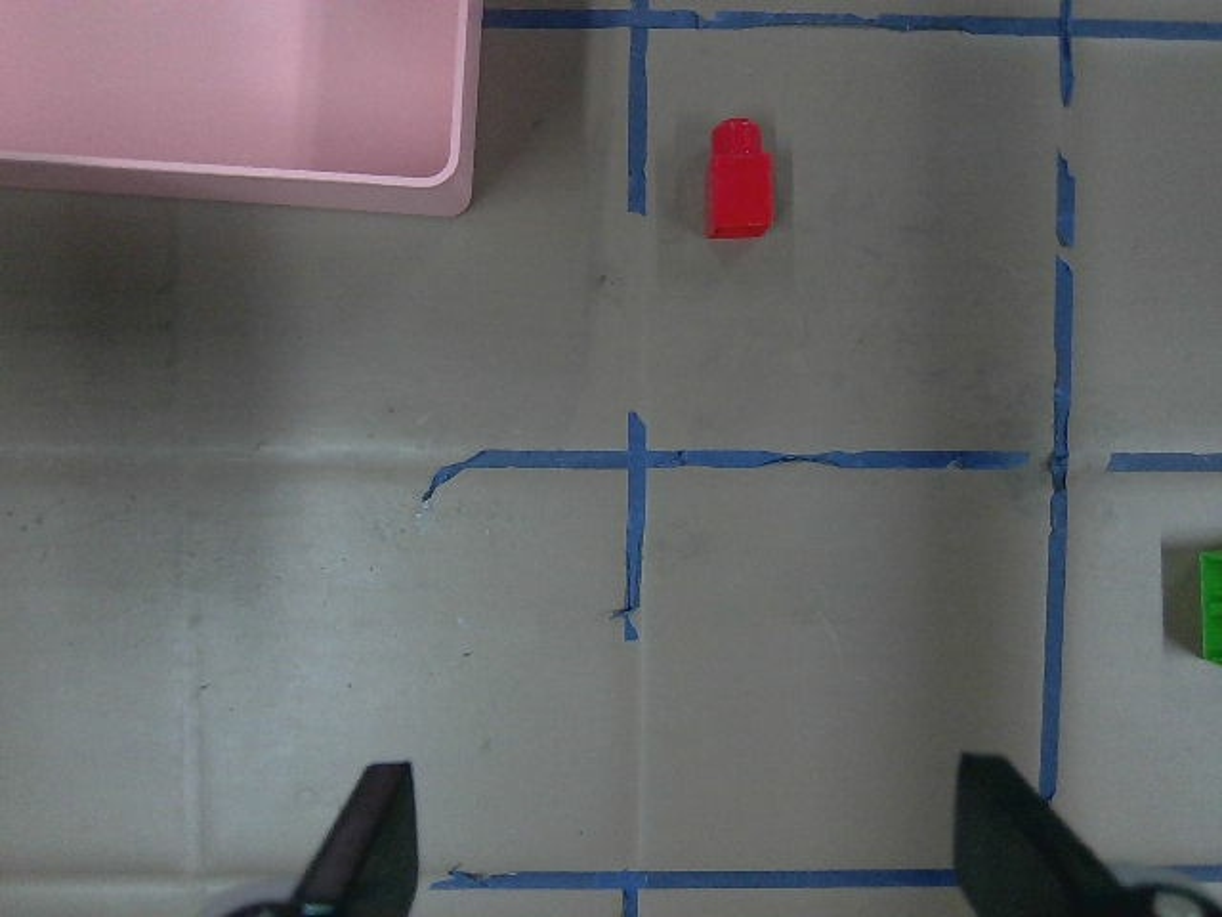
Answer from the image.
Can you tell whether the red block at 739,167 is broader than 2 in? Reply YES or NO. NO
How long is the red block at 739,167 (inches)? 2.4 in
